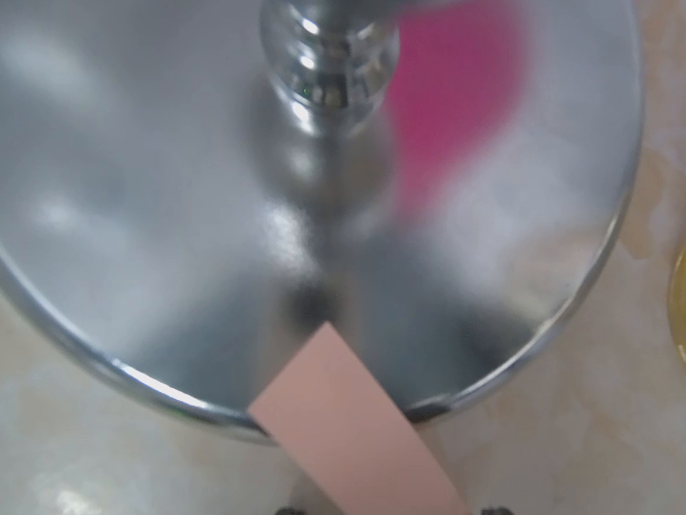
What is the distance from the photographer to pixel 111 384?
0.084 metres

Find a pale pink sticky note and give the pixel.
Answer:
(355,448)

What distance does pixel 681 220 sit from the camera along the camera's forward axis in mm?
107

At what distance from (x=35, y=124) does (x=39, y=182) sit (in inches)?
0.42

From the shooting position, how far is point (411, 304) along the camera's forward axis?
90 millimetres

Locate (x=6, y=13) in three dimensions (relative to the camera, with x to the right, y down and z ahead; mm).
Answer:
(-65, -44, 87)

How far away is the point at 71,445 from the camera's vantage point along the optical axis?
0.284ft

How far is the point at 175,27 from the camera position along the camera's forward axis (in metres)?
0.090

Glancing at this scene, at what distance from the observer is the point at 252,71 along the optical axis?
0.091m

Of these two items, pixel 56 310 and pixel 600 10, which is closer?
pixel 56 310

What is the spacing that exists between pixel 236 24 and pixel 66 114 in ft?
0.126

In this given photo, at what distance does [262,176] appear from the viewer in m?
0.089

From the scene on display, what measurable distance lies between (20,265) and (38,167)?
0.018 metres

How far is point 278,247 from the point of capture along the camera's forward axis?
0.289 feet

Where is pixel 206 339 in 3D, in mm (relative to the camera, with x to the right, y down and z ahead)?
(-28, 16, 84)

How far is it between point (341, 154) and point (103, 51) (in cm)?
5.1
